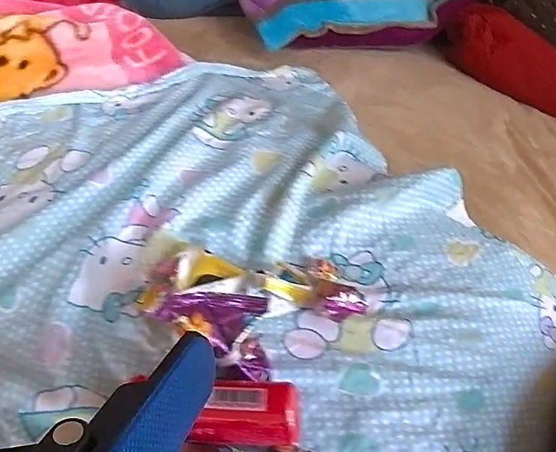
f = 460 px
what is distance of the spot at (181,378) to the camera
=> roughly 9.9 centimeters
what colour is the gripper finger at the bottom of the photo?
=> blue and black
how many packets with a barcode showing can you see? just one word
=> one
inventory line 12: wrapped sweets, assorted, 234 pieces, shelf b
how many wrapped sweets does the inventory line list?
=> 234 pieces
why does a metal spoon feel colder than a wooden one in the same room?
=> metal conducts heat away from your hand faster than wood does.
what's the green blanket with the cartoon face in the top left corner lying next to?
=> the blanket in that corner is pink, not green, and it's next to the cartoon-print sheet.
